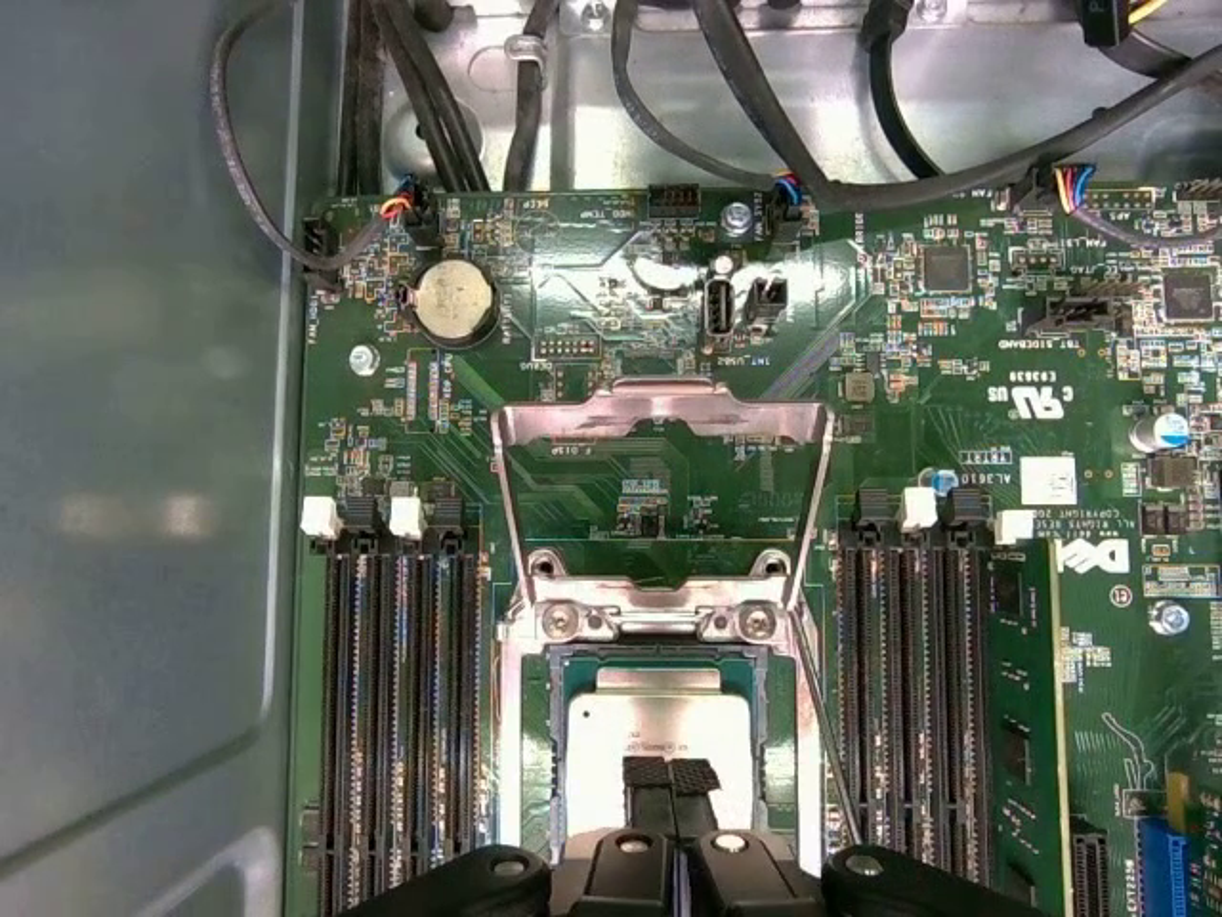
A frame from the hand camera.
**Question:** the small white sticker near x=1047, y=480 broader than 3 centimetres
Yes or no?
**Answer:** No.

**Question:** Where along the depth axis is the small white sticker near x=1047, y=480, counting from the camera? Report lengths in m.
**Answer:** Around 0.181 metres.

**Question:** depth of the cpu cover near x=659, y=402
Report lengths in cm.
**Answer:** The depth is 17.8 centimetres.

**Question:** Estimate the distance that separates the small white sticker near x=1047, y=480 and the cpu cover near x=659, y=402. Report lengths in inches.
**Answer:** Somewhere around 3.8 inches.

